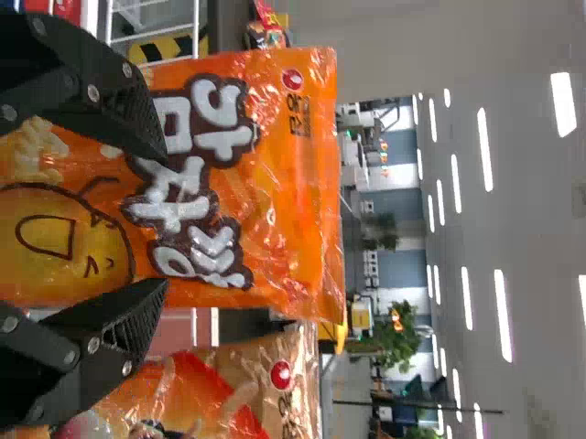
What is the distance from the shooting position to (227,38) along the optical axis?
1024mm

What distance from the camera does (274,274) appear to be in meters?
0.18

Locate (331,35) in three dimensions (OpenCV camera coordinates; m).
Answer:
(0.152, -0.799, 1.569)

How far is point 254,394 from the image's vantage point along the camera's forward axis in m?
0.20

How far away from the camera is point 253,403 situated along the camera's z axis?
0.658ft

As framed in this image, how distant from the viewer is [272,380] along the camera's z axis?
0.687ft

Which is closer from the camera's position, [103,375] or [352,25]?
[103,375]

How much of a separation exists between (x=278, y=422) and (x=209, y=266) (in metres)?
0.10

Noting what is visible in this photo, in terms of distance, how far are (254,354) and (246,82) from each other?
6.13 inches

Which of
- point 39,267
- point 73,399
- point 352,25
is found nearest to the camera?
point 73,399

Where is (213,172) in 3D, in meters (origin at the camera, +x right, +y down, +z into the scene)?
(-0.041, -0.022, 0.178)

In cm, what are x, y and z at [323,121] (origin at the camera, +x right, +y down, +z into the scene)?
(1.5, -5.3, 19.8)

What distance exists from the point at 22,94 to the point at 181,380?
6.32 inches

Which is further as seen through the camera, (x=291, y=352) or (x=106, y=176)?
(x=291, y=352)

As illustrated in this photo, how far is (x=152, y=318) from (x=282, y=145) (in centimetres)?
10.2

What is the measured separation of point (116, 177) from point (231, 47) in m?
0.99

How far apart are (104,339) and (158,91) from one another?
12.4 cm

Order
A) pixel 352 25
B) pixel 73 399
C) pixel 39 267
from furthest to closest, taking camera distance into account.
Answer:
pixel 352 25 → pixel 39 267 → pixel 73 399

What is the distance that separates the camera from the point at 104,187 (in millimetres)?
177

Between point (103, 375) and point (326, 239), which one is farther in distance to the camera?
point (326, 239)

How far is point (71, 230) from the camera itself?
0.575 ft

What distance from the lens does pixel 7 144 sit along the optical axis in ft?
0.57

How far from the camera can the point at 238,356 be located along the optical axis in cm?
21.4
